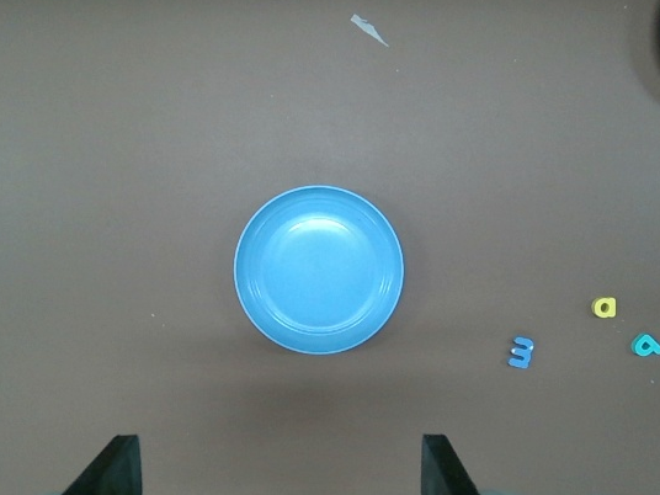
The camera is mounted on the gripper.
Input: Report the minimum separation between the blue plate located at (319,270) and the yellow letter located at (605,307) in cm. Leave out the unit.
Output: 23.5
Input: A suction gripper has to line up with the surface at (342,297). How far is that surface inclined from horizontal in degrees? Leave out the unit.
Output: 3
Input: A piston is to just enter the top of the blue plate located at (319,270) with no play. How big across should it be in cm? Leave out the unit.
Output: 18.3
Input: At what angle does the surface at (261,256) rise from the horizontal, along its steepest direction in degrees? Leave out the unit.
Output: 21
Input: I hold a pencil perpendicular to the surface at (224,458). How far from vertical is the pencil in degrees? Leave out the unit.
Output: 0
